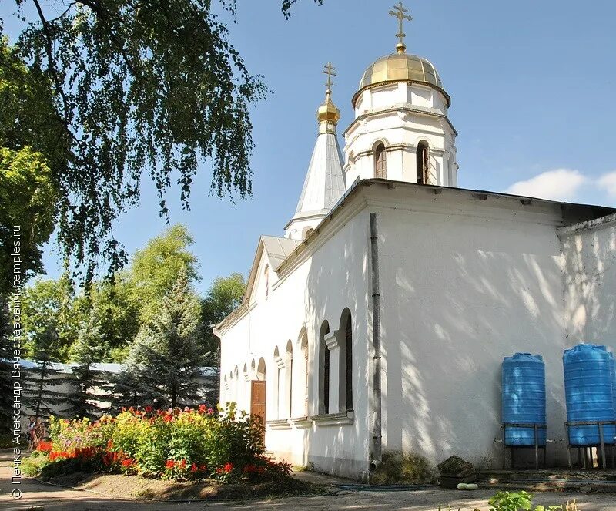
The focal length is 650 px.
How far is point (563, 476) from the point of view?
9531 millimetres

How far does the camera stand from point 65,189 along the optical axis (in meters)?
8.21

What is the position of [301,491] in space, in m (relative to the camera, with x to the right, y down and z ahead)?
(-0.10, 3.42, 9.41)

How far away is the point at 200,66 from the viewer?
25.4ft

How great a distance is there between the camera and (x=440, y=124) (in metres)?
17.9

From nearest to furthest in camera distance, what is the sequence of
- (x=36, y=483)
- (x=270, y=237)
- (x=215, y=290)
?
(x=36, y=483)
(x=270, y=237)
(x=215, y=290)

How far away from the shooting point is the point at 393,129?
1755 cm

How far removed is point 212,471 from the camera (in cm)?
992

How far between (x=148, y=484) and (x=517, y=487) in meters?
5.44

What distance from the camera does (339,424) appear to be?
40.2ft

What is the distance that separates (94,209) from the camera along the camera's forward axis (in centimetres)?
816

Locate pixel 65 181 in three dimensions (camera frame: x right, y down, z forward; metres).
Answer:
(-3.08, -0.94, 8.21)

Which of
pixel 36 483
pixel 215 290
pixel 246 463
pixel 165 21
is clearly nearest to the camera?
pixel 165 21

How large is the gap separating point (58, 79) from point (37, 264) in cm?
1704

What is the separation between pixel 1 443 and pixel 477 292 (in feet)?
66.5

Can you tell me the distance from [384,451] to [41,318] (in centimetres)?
3719

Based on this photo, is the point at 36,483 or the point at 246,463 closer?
the point at 246,463

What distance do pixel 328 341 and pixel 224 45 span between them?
706 centimetres

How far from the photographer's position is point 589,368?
10594 mm

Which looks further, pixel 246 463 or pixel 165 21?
pixel 246 463

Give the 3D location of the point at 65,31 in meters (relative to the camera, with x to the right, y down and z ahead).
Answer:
(-3.05, -2.81, 8.15)

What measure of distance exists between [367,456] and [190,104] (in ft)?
21.1

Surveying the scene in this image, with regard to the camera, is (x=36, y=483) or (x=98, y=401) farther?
(x=98, y=401)
